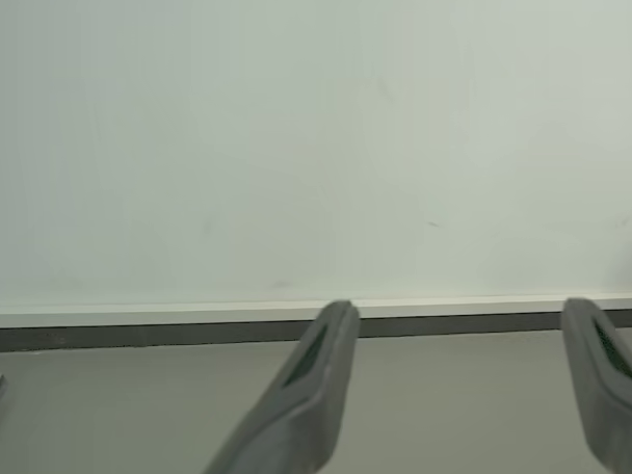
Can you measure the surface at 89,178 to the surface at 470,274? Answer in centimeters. 48.5 cm
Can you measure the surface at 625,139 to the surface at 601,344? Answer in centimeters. 63.4 cm
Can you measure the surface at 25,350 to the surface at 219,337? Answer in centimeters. 25.0 cm
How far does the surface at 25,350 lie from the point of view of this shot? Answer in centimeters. 77.2 cm
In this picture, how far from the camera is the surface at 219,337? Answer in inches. 30.0 in
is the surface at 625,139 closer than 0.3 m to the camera nope
